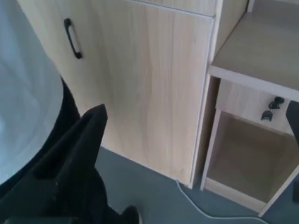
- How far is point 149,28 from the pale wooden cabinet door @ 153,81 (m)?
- They're about 0.157 metres apart.
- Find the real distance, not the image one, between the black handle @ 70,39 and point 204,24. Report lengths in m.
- Straight line: 0.401 metres.
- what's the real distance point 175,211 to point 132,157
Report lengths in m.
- Around 0.303 metres, point to point.
